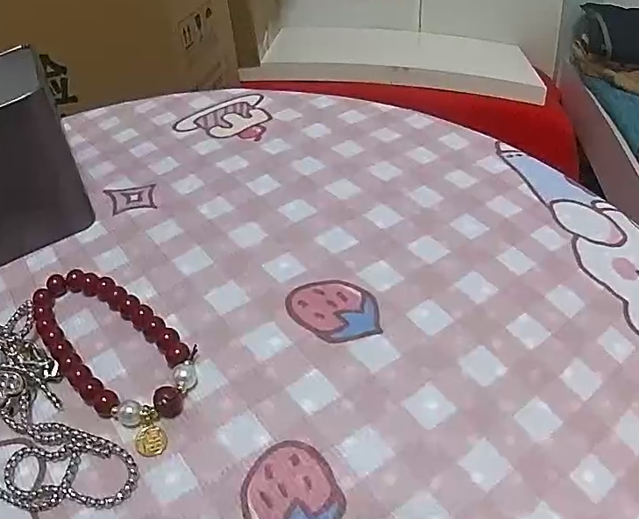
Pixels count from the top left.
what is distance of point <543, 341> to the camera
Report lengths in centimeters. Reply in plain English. Looking through the camera, point <543, 341> is about 17.0 cm away.
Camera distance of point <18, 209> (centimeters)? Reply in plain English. The depth of point <18, 209> is 19.8 cm.
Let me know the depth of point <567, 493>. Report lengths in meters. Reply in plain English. The camera sees point <567, 493> at a depth of 0.130 m.
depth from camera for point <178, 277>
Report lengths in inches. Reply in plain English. From the viewpoint of this photo, point <178, 277> is 7.6 in away.
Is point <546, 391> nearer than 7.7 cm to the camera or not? no
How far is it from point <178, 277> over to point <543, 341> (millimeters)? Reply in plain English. Straight-line distance, point <178, 277> to point <543, 341>: 130 mm.
